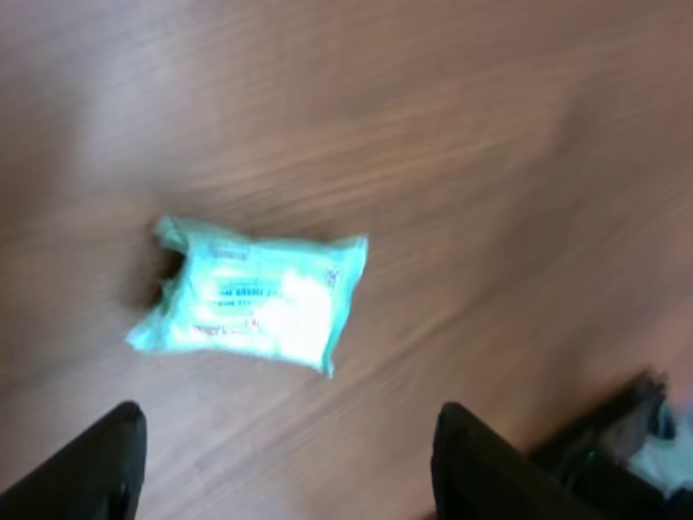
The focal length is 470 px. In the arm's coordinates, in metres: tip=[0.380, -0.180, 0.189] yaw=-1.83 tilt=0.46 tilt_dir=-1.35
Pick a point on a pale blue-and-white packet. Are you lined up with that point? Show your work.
Pale blue-and-white packet: pixel (257, 296)
Spot straight below the gripper: (143, 241)
Offset right in the image ≈ 0.056 m
Offset up in the image ≈ -0.030 m
Image right, in the arm's axes = (cos(yaw), sin(yaw)) = (cos(-1.83), sin(-1.83)) = (-0.256, -0.967)
Image up, in the arm's axes = (-sin(yaw), cos(yaw)) = (0.967, -0.256)
Move = offset right × image right + offset up × image up = 0.056 × (-0.256, -0.967) + (-0.030) × (0.967, -0.256) = (-0.043, -0.046) m
New position = tip + move = (0.380, -0.180) + (-0.043, -0.046) = (0.337, -0.226) m
Length of the move = √((-0.043)² + (-0.046)²) = 0.063 m
Lined up (within 0.02 m)? 0.063 ≥ 0.02, so no
